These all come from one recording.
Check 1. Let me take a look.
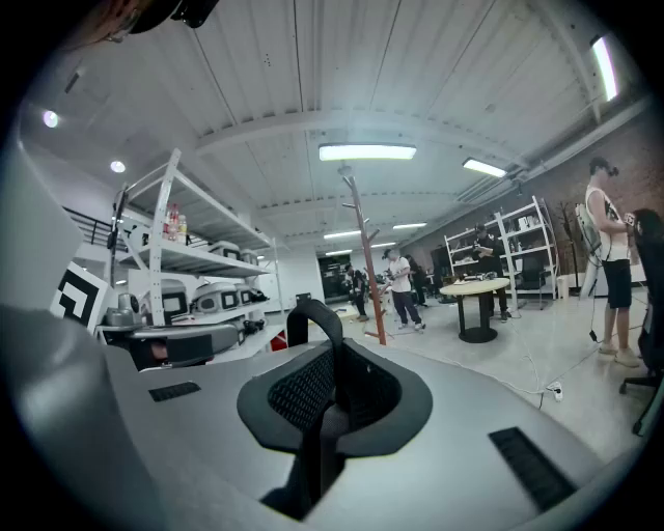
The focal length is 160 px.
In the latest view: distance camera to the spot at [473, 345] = 1.52 m
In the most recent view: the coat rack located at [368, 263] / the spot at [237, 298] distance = 1.25 m
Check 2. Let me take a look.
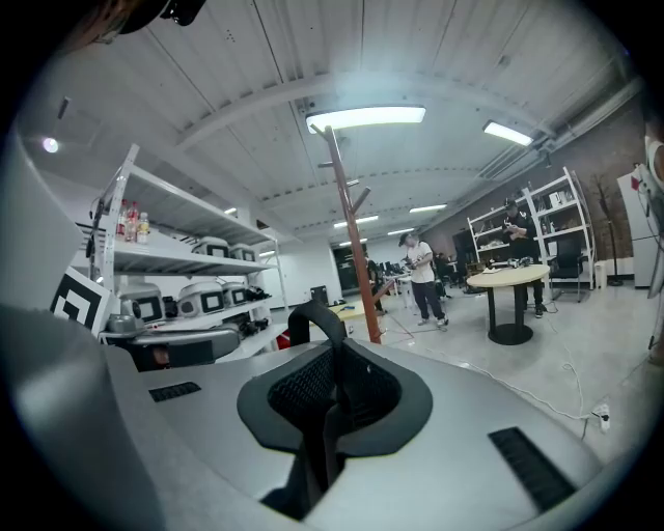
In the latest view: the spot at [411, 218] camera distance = 4.94 m
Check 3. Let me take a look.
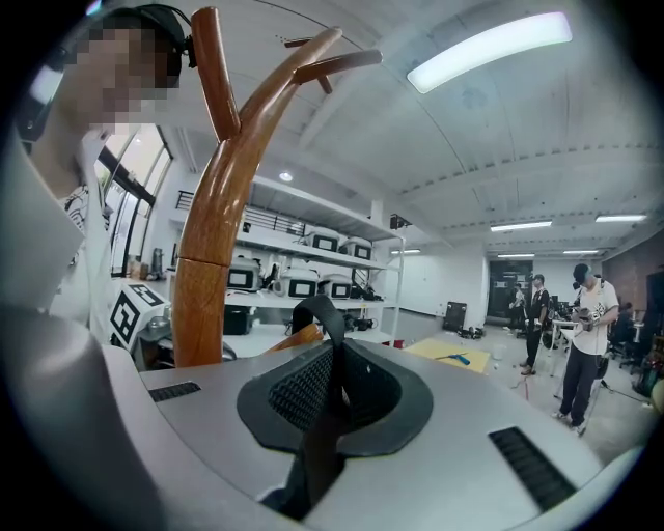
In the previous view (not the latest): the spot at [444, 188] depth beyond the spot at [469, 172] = 0.77 m
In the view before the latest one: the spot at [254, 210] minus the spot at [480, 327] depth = 0.84 m
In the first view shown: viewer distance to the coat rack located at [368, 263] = 0.78 m
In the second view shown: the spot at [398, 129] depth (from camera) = 1.63 m
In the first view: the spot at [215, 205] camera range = 0.96 m
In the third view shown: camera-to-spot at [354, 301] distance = 1.56 m
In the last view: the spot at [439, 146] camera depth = 1.40 m
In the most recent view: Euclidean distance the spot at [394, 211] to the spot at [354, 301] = 1.91 m
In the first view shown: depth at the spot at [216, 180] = 1.59 m
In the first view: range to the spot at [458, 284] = 2.10 m
